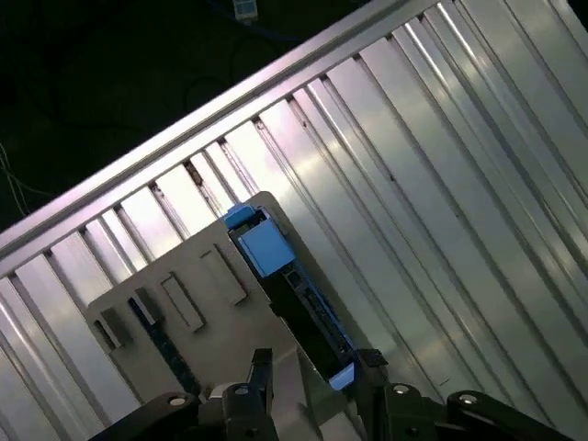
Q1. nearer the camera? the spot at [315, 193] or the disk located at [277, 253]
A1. The disk located at [277, 253]

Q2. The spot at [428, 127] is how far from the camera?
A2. Around 36.7 centimetres

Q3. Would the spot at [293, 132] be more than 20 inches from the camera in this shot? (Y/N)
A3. N

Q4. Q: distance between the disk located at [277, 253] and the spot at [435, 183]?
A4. Around 23.6 centimetres

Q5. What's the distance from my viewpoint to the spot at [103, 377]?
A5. Around 34.8 centimetres

